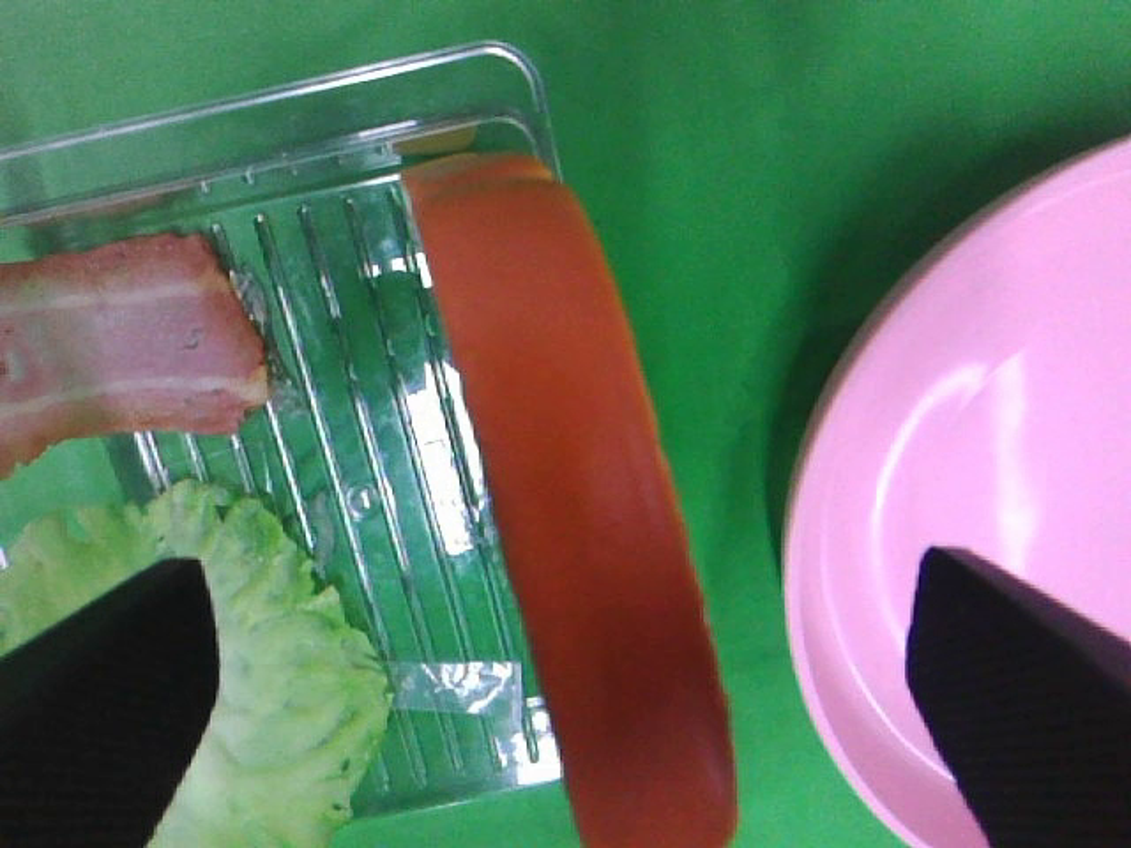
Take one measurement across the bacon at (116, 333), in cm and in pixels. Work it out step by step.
True size ≈ 4.6 cm
Edges: (100, 248), (135, 430)
Size in pixels = √((135 − 100)² + (430 − 248)²) = 185 px
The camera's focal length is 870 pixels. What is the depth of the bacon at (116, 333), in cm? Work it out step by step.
Depth = focal length × true size / size in pixels = 870 × 4.6 / 185 = 21.6 cm
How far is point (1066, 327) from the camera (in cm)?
22.1
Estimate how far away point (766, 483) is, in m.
0.23
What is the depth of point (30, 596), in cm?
18.5
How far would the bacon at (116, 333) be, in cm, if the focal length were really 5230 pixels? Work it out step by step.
Depth = focal length × true size / size in pixels = 5230 × 4.6 / 185 = 130.0 cm
